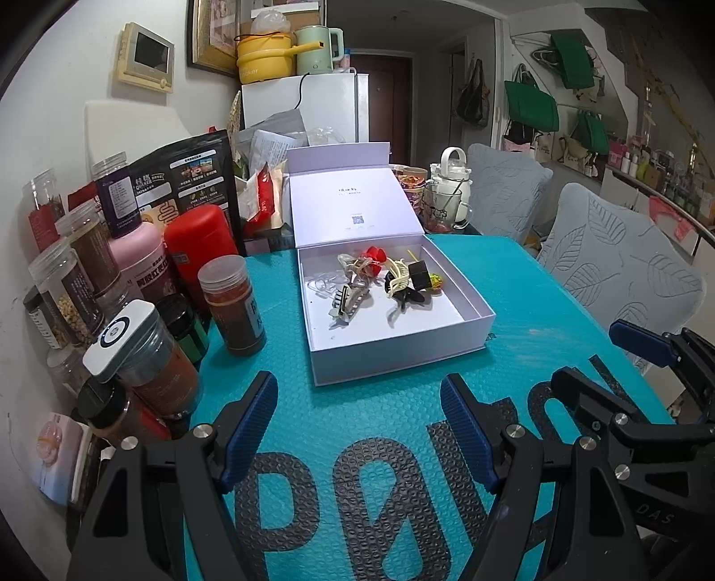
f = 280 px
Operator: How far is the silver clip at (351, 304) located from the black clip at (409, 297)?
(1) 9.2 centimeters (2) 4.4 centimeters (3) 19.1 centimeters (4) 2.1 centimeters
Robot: 1
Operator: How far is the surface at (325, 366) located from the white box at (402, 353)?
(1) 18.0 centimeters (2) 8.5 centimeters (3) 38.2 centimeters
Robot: 2
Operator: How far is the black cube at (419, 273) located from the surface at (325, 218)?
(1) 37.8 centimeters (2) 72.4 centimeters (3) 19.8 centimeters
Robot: 3
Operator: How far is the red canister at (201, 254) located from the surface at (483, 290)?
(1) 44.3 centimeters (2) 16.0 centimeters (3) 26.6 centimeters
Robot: 1
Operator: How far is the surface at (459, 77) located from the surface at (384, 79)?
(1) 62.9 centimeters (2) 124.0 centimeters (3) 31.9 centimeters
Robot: 2
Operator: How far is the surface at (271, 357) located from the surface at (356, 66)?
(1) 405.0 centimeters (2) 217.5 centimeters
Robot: 1
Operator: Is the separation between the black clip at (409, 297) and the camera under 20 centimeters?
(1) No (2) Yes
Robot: 1
